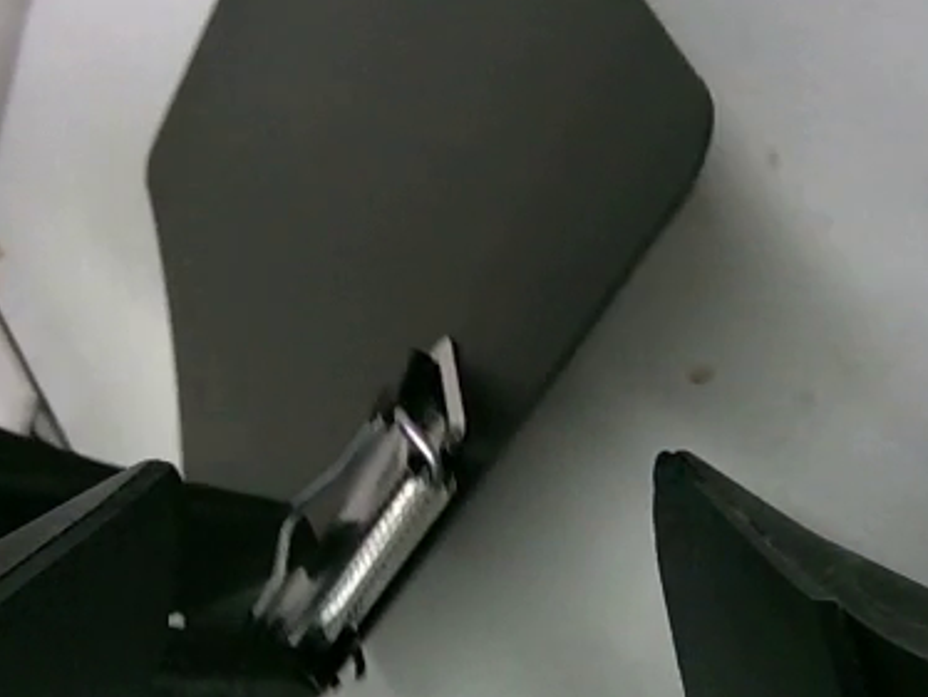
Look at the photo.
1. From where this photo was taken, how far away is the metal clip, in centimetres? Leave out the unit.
15
